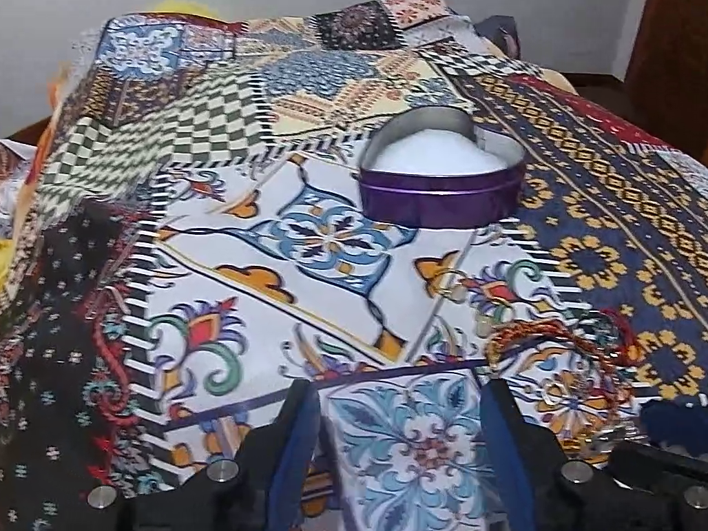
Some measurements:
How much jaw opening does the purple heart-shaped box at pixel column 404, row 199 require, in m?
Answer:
0.095 m
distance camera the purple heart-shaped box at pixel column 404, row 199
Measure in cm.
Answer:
23.2 cm
